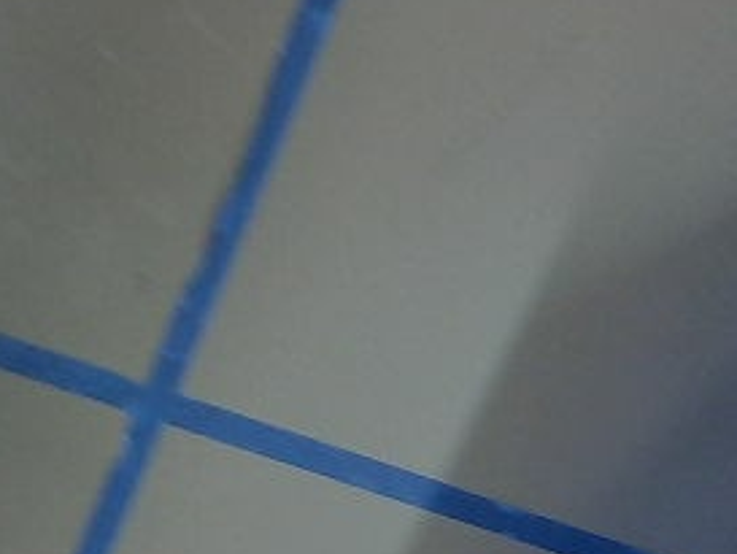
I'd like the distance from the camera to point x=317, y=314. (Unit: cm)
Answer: 35.7 cm.
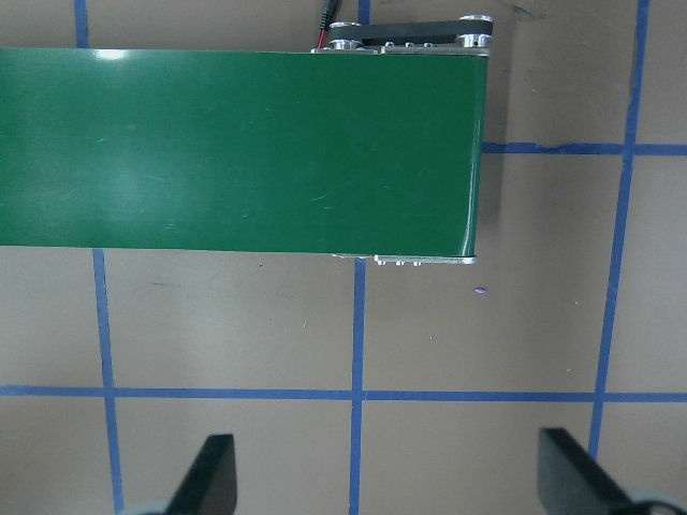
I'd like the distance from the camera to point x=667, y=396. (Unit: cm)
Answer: 49.1 cm.
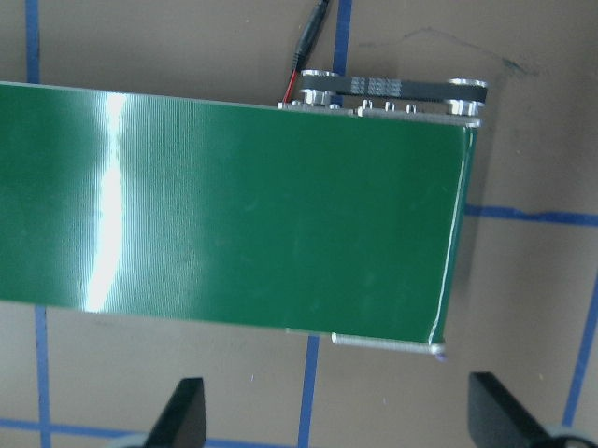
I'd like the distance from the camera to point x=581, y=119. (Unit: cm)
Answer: 34.2 cm.
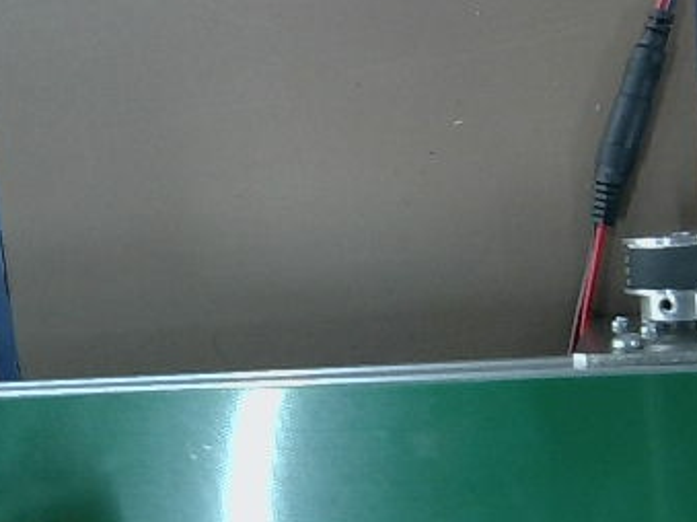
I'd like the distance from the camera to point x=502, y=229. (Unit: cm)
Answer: 28.8 cm.
